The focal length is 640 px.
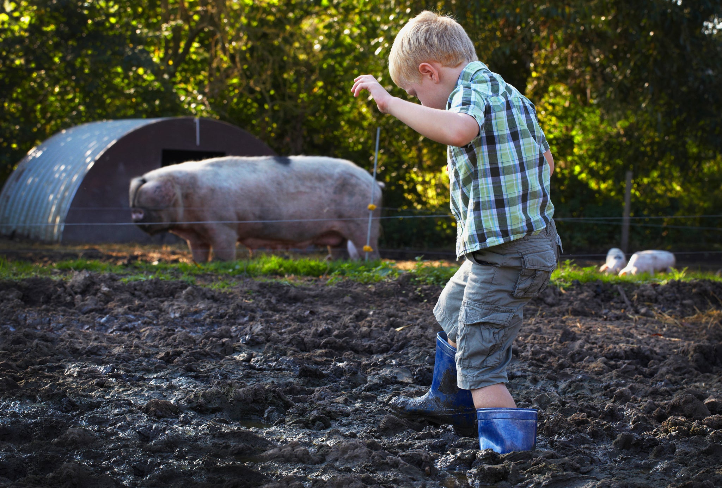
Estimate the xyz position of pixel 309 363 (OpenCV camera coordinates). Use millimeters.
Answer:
(-272, 626, 3367)

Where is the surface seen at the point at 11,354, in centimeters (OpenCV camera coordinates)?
(-172, 55, 317)

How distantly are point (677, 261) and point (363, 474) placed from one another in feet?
33.0

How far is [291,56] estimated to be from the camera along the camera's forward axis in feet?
44.0

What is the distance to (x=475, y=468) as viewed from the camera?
2.21 metres

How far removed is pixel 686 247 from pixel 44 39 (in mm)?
13182

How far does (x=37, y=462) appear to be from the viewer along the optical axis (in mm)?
2033

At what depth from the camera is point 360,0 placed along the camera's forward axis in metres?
12.9

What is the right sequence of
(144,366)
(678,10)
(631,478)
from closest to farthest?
(631,478)
(144,366)
(678,10)

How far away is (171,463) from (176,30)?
45.7 ft

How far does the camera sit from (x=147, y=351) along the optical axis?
11.4 feet

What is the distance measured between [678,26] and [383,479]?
391 inches

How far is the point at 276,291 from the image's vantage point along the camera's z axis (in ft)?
16.7

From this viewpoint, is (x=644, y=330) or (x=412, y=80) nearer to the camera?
(x=412, y=80)

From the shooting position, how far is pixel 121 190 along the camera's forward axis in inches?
398

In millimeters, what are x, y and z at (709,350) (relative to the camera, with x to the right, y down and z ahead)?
(1981, 603, 3666)

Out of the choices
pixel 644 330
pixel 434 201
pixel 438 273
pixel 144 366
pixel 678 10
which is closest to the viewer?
pixel 144 366

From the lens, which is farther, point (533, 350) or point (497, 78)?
point (533, 350)

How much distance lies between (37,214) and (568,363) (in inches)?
355

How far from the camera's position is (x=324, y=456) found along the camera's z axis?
221 centimetres

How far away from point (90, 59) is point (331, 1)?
196 inches

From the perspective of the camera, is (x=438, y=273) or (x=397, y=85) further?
(x=438, y=273)

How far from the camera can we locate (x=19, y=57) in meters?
12.9
